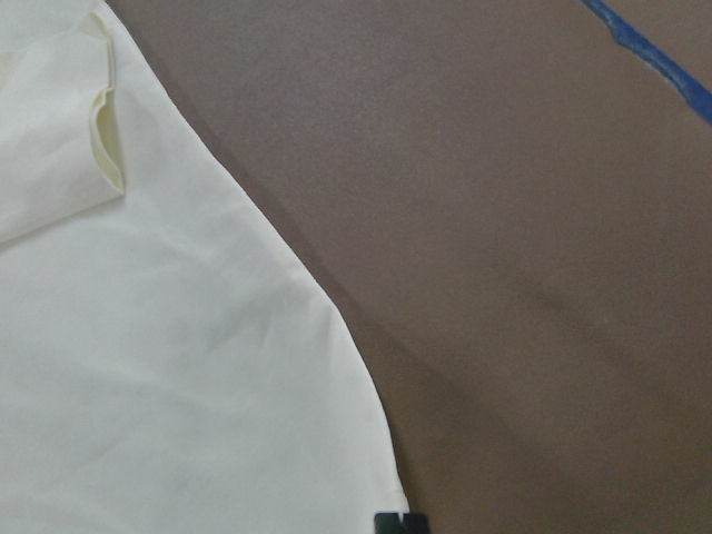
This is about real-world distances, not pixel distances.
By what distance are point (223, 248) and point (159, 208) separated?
0.040 meters

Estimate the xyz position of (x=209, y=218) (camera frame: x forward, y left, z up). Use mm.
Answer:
(236, 68, 21)

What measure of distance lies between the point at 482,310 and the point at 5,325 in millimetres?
221

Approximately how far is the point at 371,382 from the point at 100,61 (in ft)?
0.719

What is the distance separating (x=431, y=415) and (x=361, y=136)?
0.124 m

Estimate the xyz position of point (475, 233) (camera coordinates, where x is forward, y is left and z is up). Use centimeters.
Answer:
(21.1, -4.8, 1.3)

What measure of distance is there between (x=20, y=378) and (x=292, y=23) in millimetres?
212

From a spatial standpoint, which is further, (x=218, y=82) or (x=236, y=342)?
(x=218, y=82)

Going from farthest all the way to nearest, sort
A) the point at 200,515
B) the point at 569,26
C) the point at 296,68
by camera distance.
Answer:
the point at 296,68 → the point at 569,26 → the point at 200,515

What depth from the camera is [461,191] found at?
8.51 inches

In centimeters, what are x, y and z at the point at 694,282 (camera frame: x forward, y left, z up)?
(18.9, -12.4, -0.6)

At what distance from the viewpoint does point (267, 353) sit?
21.4 centimetres

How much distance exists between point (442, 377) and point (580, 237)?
7.7cm

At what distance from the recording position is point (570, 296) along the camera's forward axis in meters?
0.197

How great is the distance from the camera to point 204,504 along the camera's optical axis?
8.06 inches

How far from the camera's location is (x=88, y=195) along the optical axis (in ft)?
0.816

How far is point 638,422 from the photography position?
0.596 ft

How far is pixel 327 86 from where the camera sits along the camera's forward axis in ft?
0.796

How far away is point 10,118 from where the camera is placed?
0.274 m

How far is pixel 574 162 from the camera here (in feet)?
0.687

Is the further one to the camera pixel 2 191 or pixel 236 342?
pixel 2 191

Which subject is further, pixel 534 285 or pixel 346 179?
pixel 346 179

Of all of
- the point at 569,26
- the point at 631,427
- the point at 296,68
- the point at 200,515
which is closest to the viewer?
the point at 631,427
